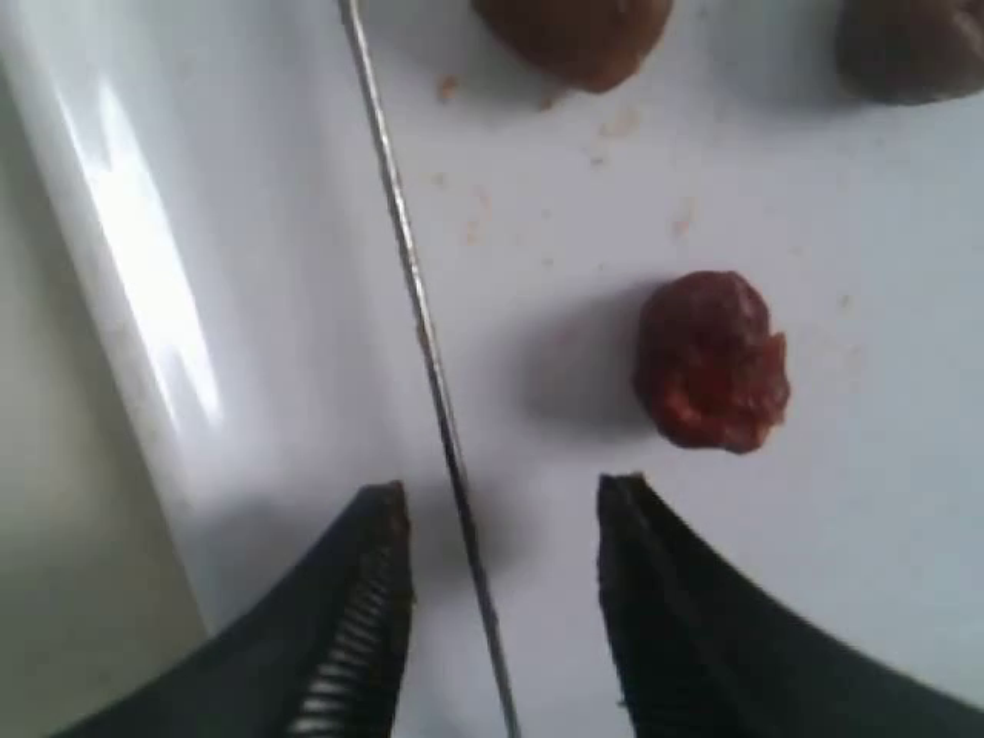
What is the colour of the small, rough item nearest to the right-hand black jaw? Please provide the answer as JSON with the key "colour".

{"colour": "dark red"}

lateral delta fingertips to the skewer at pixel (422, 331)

I'd say 1.3 centimeters to the left.

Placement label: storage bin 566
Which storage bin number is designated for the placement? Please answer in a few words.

Storage bin 566

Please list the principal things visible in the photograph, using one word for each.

Rod, lumps, surface, gripper

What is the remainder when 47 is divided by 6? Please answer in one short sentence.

The remainder is 5.

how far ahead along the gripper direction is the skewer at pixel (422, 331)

2.1 centimeters from the fingertips.

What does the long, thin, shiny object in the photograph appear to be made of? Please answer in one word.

Metal

